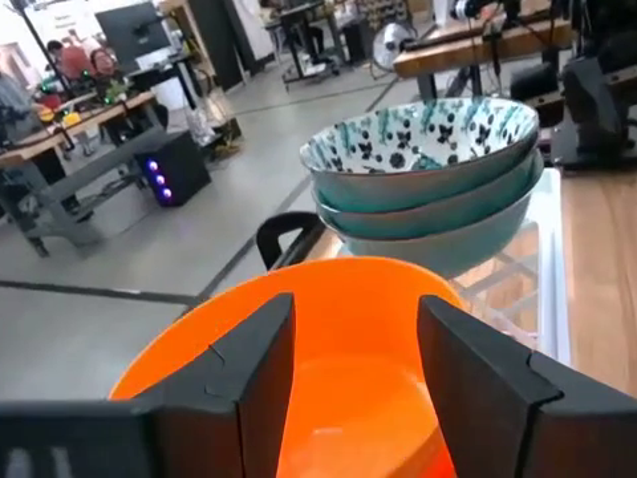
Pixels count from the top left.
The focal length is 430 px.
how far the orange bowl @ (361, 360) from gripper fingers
I estimate 8.3 cm.
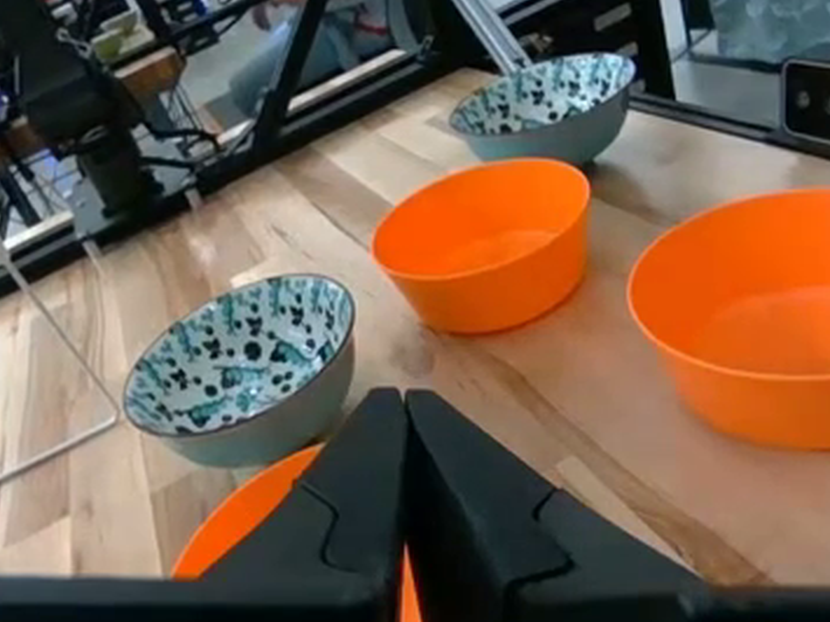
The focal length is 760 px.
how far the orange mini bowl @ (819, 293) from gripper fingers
I estimate 29.3 cm.
